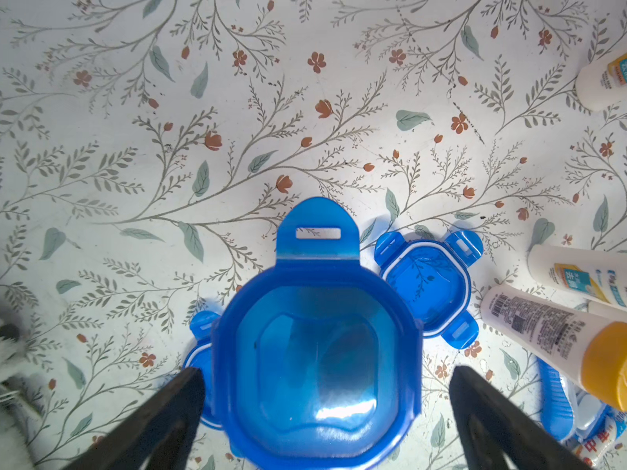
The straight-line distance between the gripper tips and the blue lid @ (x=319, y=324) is 2 cm.
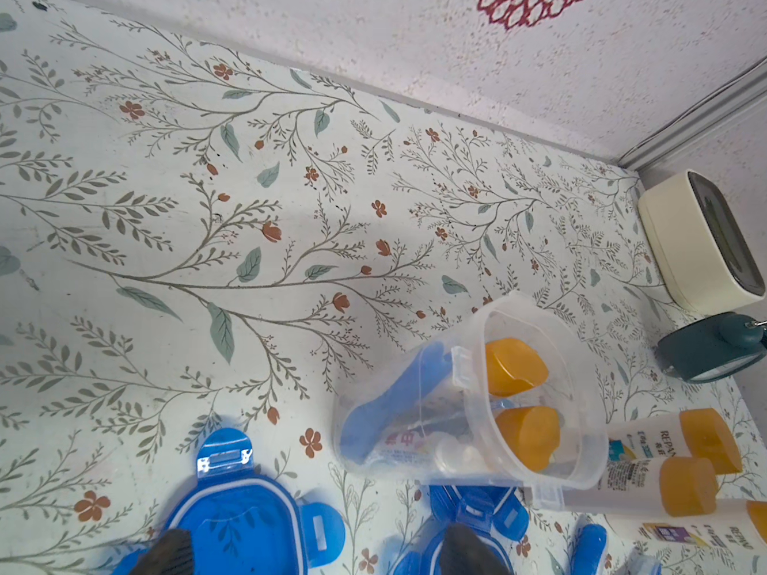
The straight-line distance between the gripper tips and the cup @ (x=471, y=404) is 8 cm.
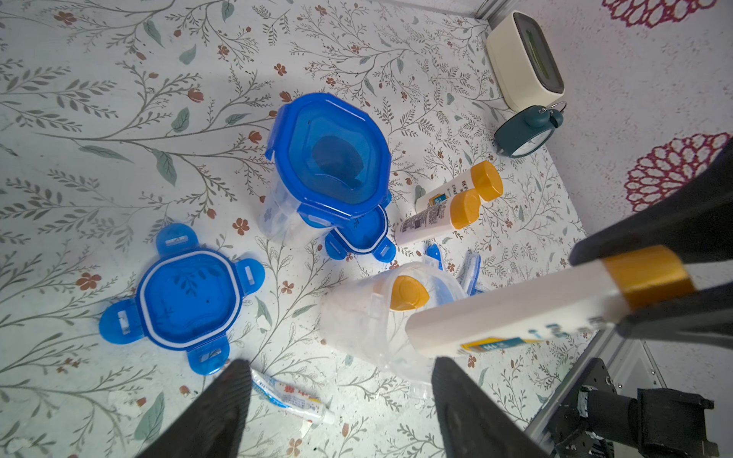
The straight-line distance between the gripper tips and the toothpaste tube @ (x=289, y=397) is 19 cm.
